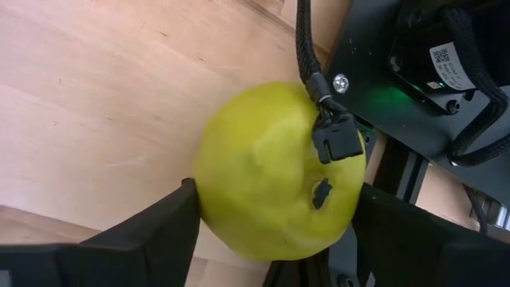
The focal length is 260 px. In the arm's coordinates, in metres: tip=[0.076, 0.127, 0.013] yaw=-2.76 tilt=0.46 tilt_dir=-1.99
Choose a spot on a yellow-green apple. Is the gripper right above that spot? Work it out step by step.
Yellow-green apple: at (274, 172)
Where the gripper would land: (278, 189)
Offset right in the image ≈ -0.015 m
Offset up in the image ≈ 0.011 m
Image right, in the arm's axes = (cos(yaw), sin(yaw)) = (cos(-2.76), sin(-2.76)) = (-0.928, -0.372)
Image up, in the arm's axes = (-sin(yaw), cos(yaw)) = (0.372, -0.928)
Move = offset right * image right + offset up * image up = -0.015 * (-0.928, -0.372) + 0.011 * (0.372, -0.928) = (0.018, -0.005) m
New position = tip + move = (0.076, 0.127) + (0.018, -0.005) = (0.094, 0.122) m
Distance to move = sqrt(0.018^2 + (-0.005)^2) = 0.019 m
Lined up (within 0.02 m)? 0.019 < 0.02, so yes
